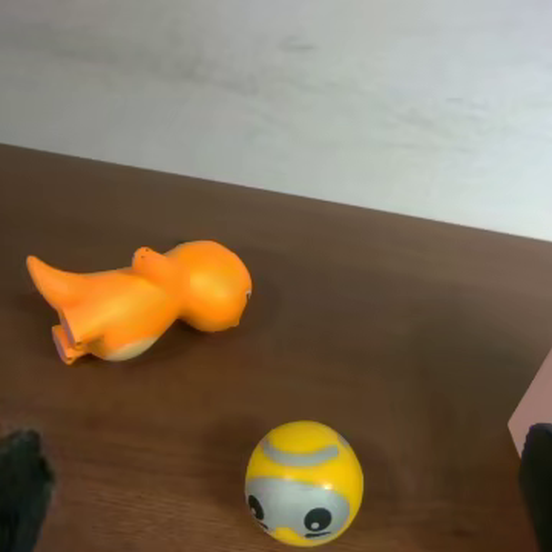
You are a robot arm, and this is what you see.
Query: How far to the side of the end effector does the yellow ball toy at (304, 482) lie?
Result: Right by 0.7 cm.
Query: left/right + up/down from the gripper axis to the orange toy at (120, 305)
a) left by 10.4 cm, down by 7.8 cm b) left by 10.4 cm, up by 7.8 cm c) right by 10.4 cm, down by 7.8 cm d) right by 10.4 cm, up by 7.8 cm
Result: a)
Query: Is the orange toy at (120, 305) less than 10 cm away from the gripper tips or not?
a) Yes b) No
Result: b)
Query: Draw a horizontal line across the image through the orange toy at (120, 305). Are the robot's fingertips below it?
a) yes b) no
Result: a)
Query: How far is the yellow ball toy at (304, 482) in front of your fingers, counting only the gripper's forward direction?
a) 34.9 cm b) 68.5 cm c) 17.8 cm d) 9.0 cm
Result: d)
